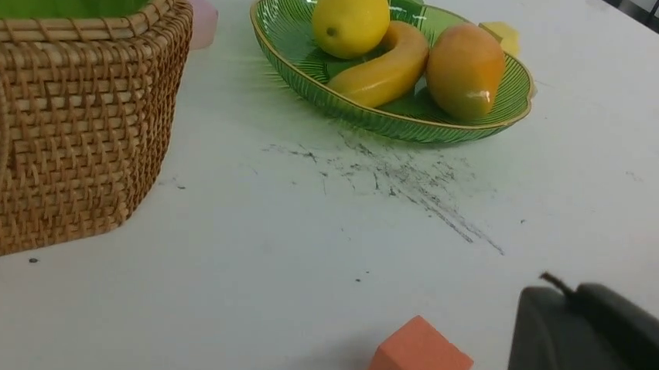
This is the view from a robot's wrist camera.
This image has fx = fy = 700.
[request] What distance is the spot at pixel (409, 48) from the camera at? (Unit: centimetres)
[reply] 56.5 cm
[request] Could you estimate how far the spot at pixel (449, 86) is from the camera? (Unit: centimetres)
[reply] 54.5 cm
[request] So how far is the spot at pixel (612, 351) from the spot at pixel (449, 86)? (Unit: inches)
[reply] 18.2 in
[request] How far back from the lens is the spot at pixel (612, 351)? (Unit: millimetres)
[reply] 97 mm
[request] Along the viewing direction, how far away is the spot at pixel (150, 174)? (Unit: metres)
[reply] 0.385 m
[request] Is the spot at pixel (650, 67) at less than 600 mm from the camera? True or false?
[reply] false
